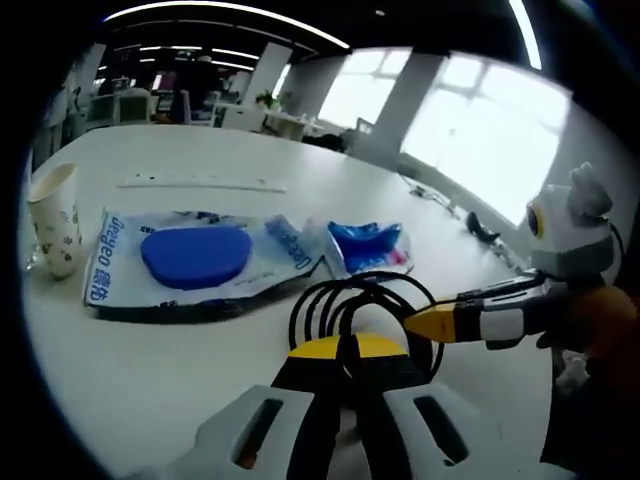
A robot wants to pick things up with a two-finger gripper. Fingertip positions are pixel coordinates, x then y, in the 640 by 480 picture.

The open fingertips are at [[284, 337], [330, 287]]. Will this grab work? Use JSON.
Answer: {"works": true}

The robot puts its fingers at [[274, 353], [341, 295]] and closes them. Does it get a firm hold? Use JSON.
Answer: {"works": true}

